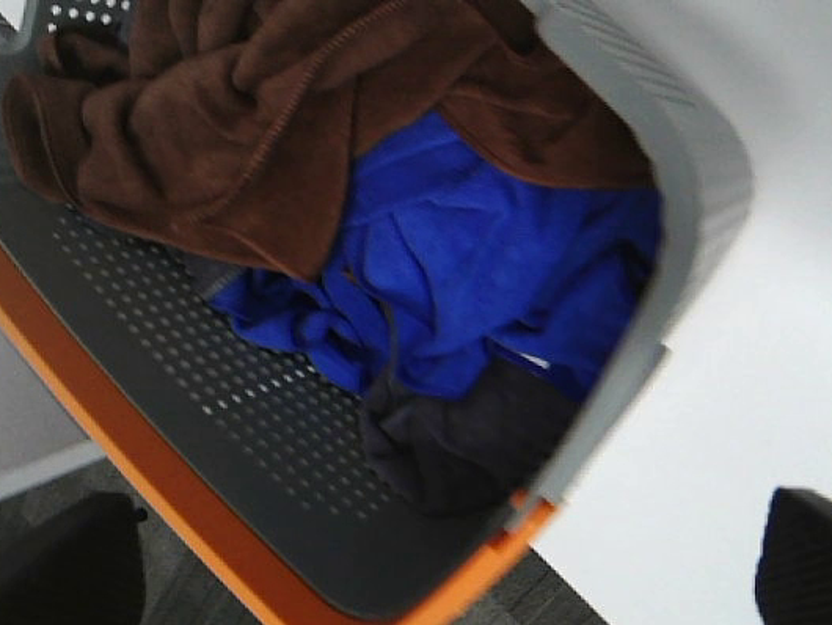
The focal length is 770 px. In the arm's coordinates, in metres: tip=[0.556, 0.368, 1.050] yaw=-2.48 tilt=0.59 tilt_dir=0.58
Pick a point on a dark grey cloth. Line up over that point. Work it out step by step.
Dark grey cloth: pixel (470, 446)
Where the gripper would land: (808, 245)
Gap right in the image ≈ -0.137 m
Gap up in the image ≈ -0.114 m
Image right, in the arm's axes = (cos(yaw), sin(yaw)) = (cos(-2.48), sin(-2.48)) = (-0.789, -0.614)
Image up, in the arm's axes = (-sin(yaw), cos(yaw)) = (0.614, -0.789)
Move = gap right × image right + gap up × image up = -0.137 × (-0.789, -0.614) + (-0.114) × (0.614, -0.789) = (0.038, 0.174) m
Target = tip + move = (0.556, 0.368) + (0.038, 0.174) = (0.594, 0.542) m
Distance to move = √(0.038² + 0.174²) = 0.178 m
Lined up before moving (within 0.02 m)? 0.178 ≥ 0.02, so no
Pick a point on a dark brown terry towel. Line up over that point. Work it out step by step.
Dark brown terry towel: pixel (251, 126)
Where the gripper would land: (808, 245)
Gap right in the image ≈ -0.238 m
Gap up in the image ≈ 0.049 m
Image right, in the arm's axes = (cos(yaw), sin(yaw)) = (cos(-2.48), sin(-2.48)) = (-0.789, -0.614)
Image up, in the arm's axes = (-sin(yaw), cos(yaw)) = (0.614, -0.789)
Move = gap right × image right + gap up × image up = -0.238 × (-0.789, -0.614) + 0.049 × (0.614, -0.789) = (0.218, 0.107) m
Target = tip + move = (0.556, 0.368) + (0.218, 0.107) = (0.774, 0.475) m
Distance to move = √(0.218² + 0.107²) = 0.243 m
Lined up before moving (within 0.02 m)? 0.243 ≥ 0.02, so no
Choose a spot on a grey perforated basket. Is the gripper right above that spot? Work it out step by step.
Grey perforated basket: pixel (156, 314)
Where the gripper would land: (808, 245)
Gap right in the image ≈ -0.314 m
Gap up in the image ≈ -0.058 m
Image right, in the arm's axes = (cos(yaw), sin(yaw)) = (cos(-2.48), sin(-2.48)) = (-0.789, -0.614)
Image up, in the arm's axes = (-sin(yaw), cos(yaw)) = (0.614, -0.789)
Move = gap right × image right + gap up × image up = -0.314 × (-0.789, -0.614) + (-0.058) × (0.614, -0.789) = (0.212, 0.239) m
Target = tip + move = (0.556, 0.368) + (0.212, 0.239) = (0.768, 0.607) m
Distance to move = √(0.212² + 0.239²) = 0.319 m
Lined up (within 0.02 m)? 0.319 ≥ 0.02, so no
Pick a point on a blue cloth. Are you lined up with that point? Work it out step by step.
Blue cloth: pixel (470, 267)
Where the gripper would land: (808, 245)
Gap right in the image ≈ -0.141 m
Gap up in the image ≈ -0.016 m
Image right, in the arm's axes = (cos(yaw), sin(yaw)) = (cos(-2.48), sin(-2.48)) = (-0.789, -0.614)
Image up, in the arm's axes = (-sin(yaw), cos(yaw)) = (0.614, -0.789)
Move = gap right × image right + gap up × image up = -0.141 × (-0.789, -0.614) + (-0.016) × (0.614, -0.789) = (0.101, 0.099) m
Target = tip + move = (0.556, 0.368) + (0.101, 0.099) = (0.657, 0.467) m
Distance to move = √(0.101² + 0.099²) = 0.141 m
Lined up (within 0.02 m)? 0.141 ≥ 0.02, so no
